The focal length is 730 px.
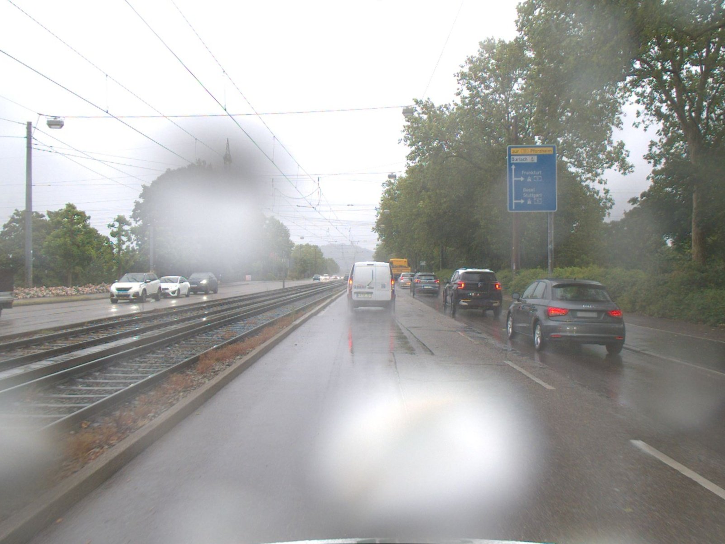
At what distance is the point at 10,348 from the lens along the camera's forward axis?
15.6 m

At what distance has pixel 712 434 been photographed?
23.1 ft

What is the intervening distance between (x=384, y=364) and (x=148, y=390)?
15794 mm

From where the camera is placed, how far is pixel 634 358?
1364cm

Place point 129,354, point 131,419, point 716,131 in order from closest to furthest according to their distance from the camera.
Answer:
point 131,419 < point 129,354 < point 716,131

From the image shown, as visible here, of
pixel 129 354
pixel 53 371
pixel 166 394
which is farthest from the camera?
pixel 129 354

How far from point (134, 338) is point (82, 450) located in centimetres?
1301

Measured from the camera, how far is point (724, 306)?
1980cm

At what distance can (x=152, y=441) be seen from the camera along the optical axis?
6.36 metres

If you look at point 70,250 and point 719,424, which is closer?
point 719,424

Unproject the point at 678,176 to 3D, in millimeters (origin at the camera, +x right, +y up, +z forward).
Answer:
(10366, 2997, 23781)

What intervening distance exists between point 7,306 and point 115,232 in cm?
4243

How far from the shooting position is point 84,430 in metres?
7.76

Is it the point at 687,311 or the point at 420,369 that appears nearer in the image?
the point at 420,369

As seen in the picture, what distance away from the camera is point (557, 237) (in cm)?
5564

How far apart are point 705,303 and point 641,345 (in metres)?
8.67

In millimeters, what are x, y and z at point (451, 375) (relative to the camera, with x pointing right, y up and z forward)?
(1332, -1471, 10875)

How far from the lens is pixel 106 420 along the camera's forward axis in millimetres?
8268

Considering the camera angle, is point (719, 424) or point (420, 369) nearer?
point (719, 424)

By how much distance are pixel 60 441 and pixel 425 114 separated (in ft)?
150

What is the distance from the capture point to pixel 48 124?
32.1m

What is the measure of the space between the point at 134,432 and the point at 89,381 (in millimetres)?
4711

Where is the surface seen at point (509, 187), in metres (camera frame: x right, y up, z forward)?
(7.88, 4.36, 39.13)
